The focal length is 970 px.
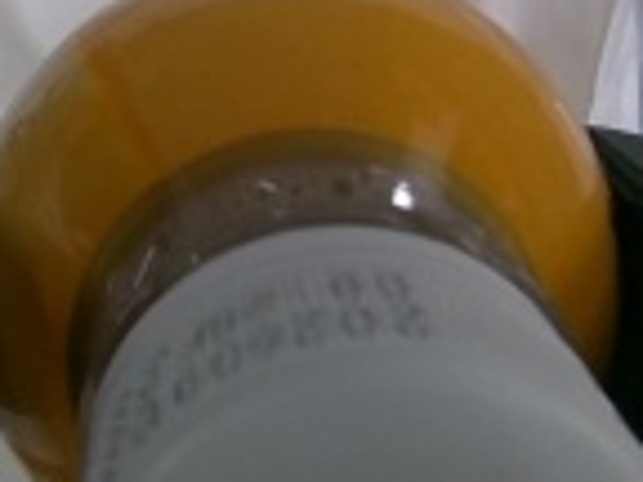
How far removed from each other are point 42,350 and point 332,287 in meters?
0.034

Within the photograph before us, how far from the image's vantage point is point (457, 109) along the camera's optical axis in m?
0.082

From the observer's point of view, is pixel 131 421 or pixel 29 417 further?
pixel 29 417

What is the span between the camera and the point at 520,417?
5.6 cm

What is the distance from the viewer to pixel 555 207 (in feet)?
0.286

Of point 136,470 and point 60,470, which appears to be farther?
point 60,470

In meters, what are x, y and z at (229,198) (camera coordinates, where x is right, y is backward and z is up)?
(-0.007, -0.074, 0.003)

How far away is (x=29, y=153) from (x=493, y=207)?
0.039m

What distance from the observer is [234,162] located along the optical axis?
7.6cm

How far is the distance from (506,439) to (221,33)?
0.132 ft

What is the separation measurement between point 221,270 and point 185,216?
1.1cm

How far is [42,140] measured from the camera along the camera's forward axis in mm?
80

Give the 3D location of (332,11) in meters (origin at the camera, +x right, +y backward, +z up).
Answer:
(0.001, -0.081, 0.019)

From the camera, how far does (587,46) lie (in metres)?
0.202

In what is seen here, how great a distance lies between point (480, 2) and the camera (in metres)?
0.187

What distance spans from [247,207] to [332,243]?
0.036ft

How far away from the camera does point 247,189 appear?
0.075 meters

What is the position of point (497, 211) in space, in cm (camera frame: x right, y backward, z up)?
(1.4, -8.2, 0.3)

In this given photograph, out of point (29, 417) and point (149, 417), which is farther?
point (29, 417)

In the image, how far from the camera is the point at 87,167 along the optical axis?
7.8cm
